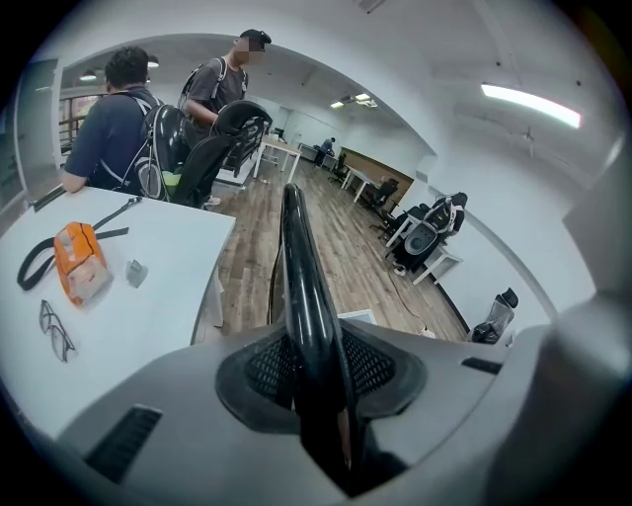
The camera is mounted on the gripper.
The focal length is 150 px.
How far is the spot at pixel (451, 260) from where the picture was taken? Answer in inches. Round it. 90 inches.
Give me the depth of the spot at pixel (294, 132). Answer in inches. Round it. I'd say 200 inches.
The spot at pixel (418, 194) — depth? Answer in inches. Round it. It's 118 inches away.
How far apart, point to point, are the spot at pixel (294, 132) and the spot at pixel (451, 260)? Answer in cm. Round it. 664 centimetres
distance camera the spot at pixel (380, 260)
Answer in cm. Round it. 226 centimetres, roughly.
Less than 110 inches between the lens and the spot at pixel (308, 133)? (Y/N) N.
